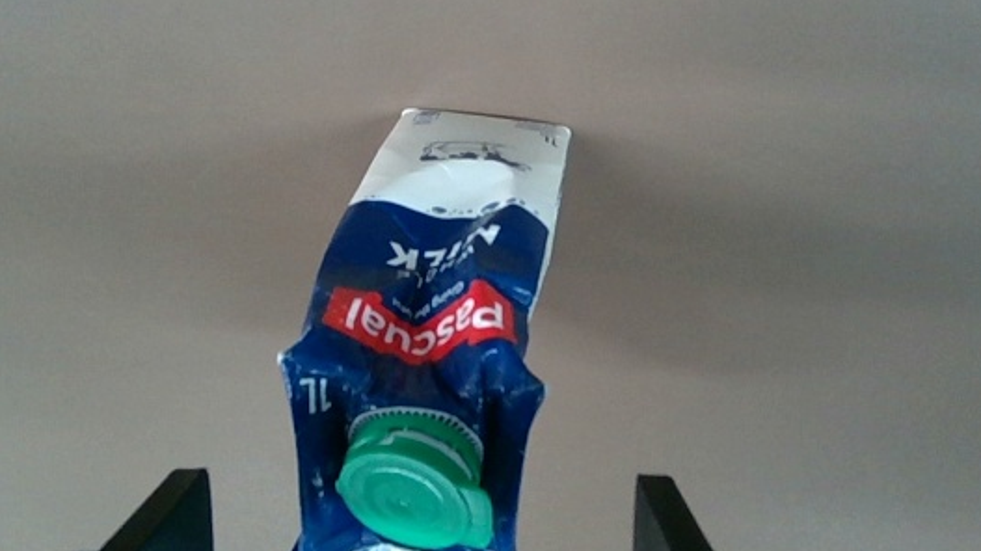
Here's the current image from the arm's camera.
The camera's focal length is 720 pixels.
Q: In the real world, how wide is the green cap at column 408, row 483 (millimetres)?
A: Just about 30 millimetres.
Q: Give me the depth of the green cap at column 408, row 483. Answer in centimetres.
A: Somewhere near 14.9 centimetres.
